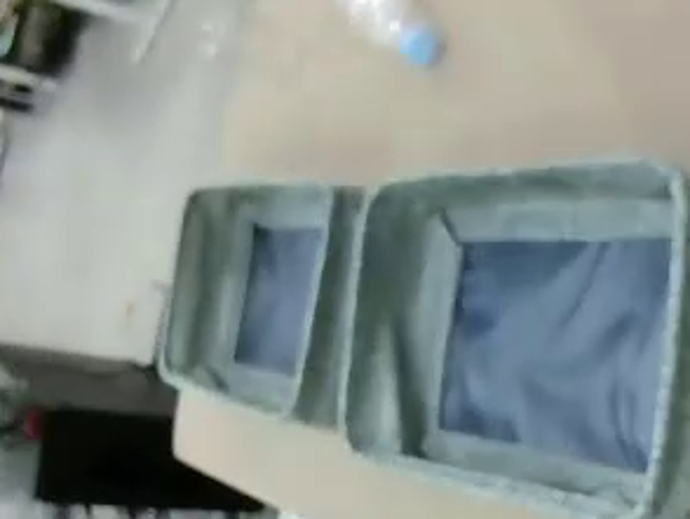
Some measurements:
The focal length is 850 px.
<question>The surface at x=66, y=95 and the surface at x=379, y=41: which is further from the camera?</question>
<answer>the surface at x=66, y=95</answer>
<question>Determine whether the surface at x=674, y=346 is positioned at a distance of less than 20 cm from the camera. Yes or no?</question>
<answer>no</answer>
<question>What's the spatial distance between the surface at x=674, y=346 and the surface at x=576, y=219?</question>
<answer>17.3 cm</answer>
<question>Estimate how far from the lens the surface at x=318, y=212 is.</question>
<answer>87.6 cm</answer>
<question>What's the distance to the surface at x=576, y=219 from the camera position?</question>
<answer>60.5 cm</answer>
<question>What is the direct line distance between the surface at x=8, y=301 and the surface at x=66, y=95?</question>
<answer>139.5 cm</answer>
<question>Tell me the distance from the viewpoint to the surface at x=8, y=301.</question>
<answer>543.0 cm</answer>
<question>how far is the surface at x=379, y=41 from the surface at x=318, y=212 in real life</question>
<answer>18.7 cm</answer>
